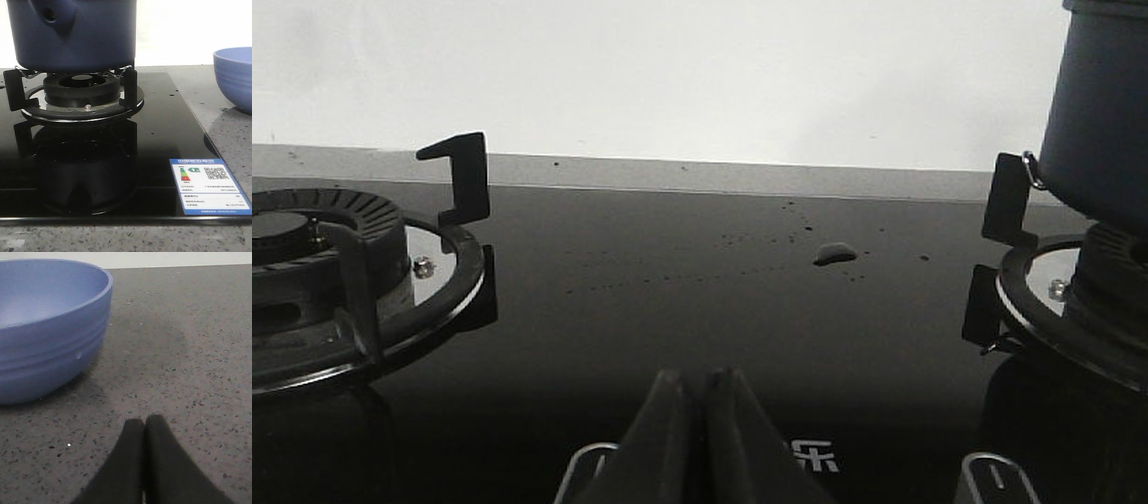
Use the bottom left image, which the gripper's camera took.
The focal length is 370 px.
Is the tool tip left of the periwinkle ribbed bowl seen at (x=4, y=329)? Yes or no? No
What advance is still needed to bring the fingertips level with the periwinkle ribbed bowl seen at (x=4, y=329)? 3.2 inches
